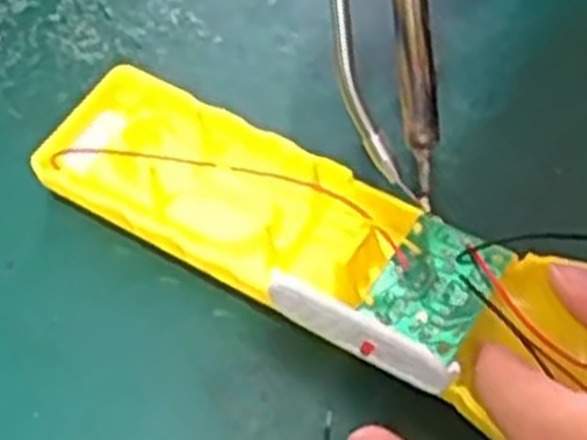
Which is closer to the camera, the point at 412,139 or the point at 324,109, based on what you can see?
the point at 412,139

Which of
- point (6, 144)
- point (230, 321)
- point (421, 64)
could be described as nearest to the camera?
point (421, 64)

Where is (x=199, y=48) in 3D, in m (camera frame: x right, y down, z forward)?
(-0.029, -0.054, 0.321)

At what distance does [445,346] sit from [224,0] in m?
0.146

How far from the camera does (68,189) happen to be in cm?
28.0

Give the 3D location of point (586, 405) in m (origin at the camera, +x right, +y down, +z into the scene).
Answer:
(0.058, 0.037, 0.205)

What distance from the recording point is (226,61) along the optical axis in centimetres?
31.9

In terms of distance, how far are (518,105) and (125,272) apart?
12.6 centimetres

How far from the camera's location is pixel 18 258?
282 mm

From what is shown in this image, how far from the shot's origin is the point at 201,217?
27.8 cm

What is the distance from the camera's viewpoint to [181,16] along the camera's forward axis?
327 mm

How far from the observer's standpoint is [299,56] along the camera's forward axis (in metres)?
0.318

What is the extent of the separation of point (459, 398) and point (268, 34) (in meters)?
0.140

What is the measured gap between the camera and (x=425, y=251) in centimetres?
25.5

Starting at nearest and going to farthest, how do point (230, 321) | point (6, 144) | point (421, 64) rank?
point (421, 64), point (230, 321), point (6, 144)

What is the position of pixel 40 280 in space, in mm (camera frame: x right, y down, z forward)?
(-69, 17, 280)

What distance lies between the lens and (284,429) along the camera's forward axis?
25.5cm

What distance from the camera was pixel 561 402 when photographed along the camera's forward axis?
0.684 ft

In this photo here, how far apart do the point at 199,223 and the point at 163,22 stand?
0.266 feet

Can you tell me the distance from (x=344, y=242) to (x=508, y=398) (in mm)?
73

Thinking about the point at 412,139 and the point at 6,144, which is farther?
the point at 6,144

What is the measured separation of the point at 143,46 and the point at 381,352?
134mm

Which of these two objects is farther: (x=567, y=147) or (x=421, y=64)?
(x=567, y=147)
